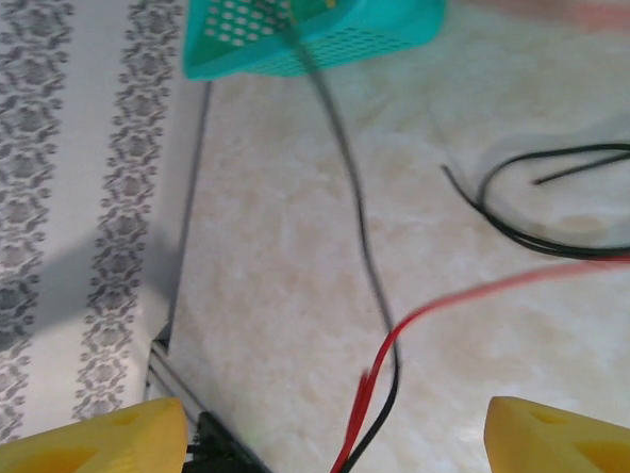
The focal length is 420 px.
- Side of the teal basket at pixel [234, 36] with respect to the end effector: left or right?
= left
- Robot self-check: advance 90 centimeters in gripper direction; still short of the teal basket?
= no
